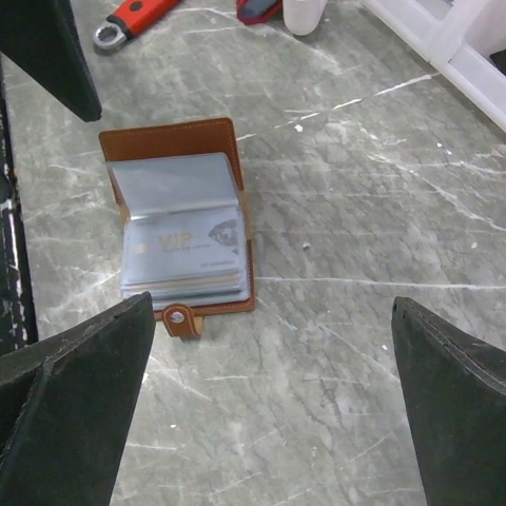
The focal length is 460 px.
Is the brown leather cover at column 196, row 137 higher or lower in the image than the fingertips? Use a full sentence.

The brown leather cover at column 196, row 137 is higher in the image.

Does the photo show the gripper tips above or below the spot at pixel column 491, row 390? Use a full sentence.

In the photo, the gripper tips are above the spot at pixel column 491, row 390.

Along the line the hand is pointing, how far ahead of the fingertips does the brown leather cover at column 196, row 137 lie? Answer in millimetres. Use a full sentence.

Projected onto the approach axis, the distance from the fingertips to the brown leather cover at column 196, row 137 comes to 202 mm.

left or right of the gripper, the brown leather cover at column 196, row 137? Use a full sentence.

Relative to the gripper, the brown leather cover at column 196, row 137 is on the left.

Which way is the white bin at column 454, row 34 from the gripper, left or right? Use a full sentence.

Horizontally, the white bin at column 454, row 34 is offset from the gripper to the right.

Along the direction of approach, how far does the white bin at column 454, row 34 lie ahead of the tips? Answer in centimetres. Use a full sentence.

The approach-axis offset between the TCP and the white bin at column 454, row 34 is 29 cm.

